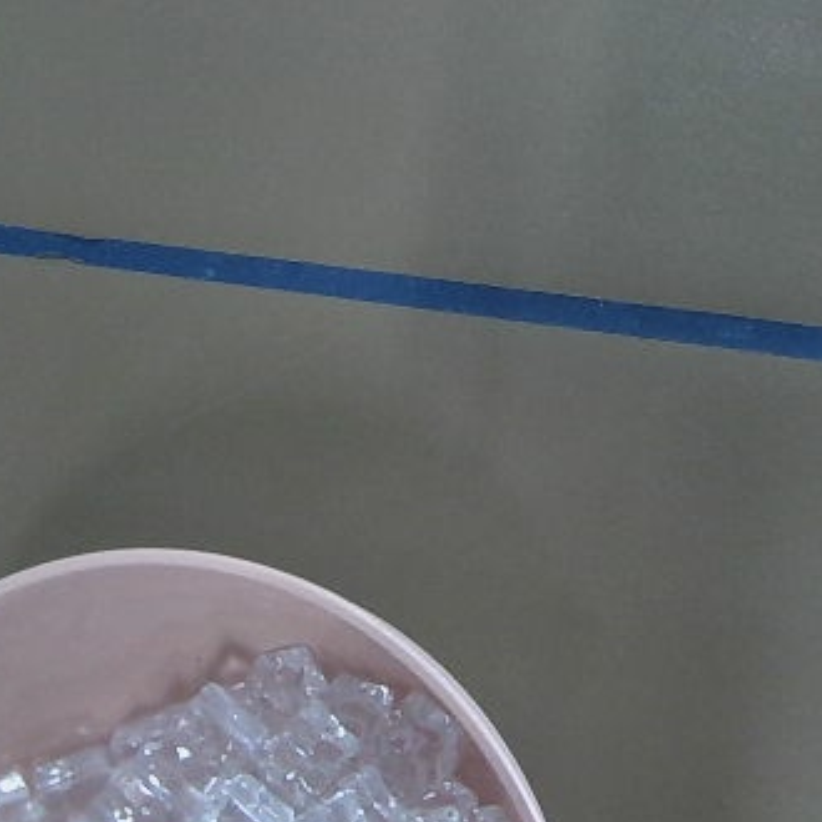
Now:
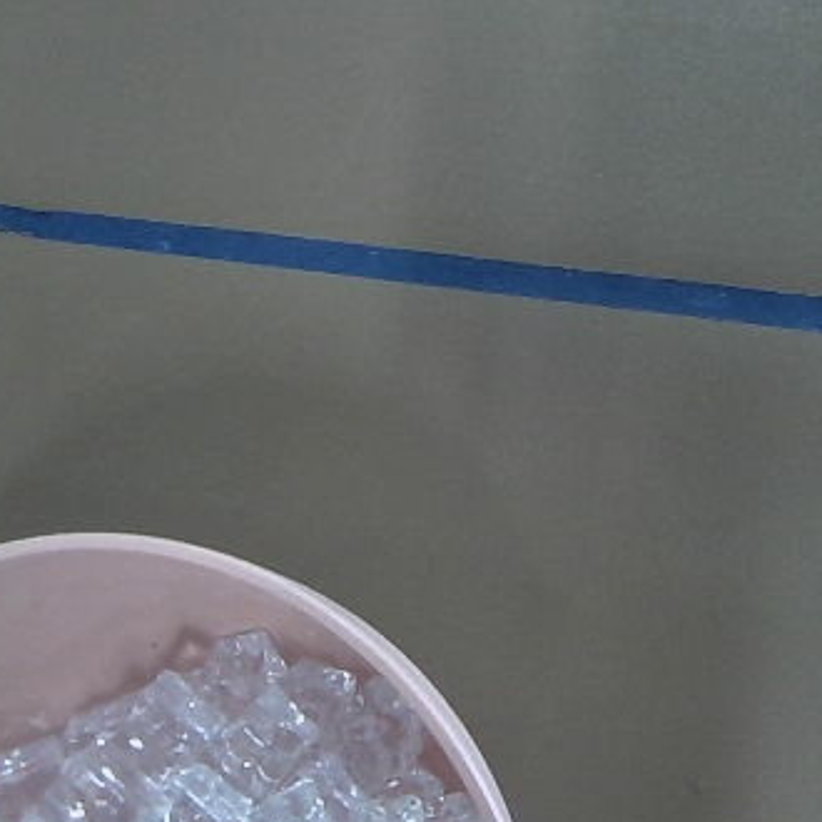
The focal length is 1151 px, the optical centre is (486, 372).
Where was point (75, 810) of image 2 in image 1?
[123, 817]
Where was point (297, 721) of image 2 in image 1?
[338, 733]
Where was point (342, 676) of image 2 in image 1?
[380, 691]
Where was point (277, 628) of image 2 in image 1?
[318, 643]
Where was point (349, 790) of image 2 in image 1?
[388, 802]
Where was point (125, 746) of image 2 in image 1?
[171, 755]
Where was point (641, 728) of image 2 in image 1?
[668, 746]
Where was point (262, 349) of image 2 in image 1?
[303, 375]
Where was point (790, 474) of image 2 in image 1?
[814, 500]
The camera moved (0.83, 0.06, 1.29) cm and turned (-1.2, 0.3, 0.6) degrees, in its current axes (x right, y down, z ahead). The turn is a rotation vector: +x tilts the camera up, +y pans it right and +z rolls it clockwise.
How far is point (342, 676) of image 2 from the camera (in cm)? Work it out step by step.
In image 1: (380, 691)
Lens distortion: small
With the camera's turn undone = (380, 691) rotated by (1.2, -0.3, -0.6) degrees = (378, 666)
Shift in x = 378 − 342 = 36 px
Pixels from centre = 378 − 486 = -108 px
Depth = (focal length × move right − pixels from centre × move ahead) / shift = (1151 × 0.83 − (-108) × 1.29) / 36 = (955.33 − (-139.32)) / 36 = 1094.65 / 36 = 30.4 cm
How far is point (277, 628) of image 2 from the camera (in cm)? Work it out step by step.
In image 1: (318, 643)
Lens distortion: small
With the camera's turn undone = (318, 643) rotated by (1.2, -0.3, -0.6) degrees = (315, 620)
Shift in x = 315 − 277 = 38 px
Pixels from centre = 315 − 486 = -171 px
Depth = (focal length × move right − pixels from centre × move ahead) / shift = (1151 × 0.83 − (-171) × 1.29) / 38 = (955.33 − (-220.59)) / 38 = 1175.92 / 38 = 30.9 cm
